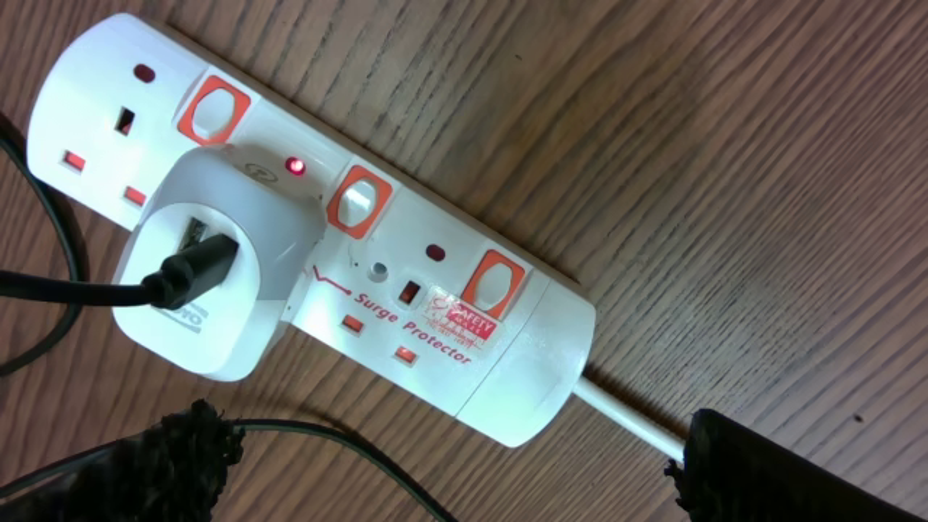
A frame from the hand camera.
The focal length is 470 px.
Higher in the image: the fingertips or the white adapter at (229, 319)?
The white adapter at (229, 319) is higher in the image.
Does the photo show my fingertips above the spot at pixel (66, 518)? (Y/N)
Y.
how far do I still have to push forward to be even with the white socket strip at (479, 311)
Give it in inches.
Looks like 2.8 inches.
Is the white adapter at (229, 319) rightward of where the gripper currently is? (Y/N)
N.
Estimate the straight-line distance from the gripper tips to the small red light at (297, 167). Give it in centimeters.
Estimated at 10.3 centimeters.
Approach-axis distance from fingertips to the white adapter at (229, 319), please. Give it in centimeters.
4.2 centimeters forward.
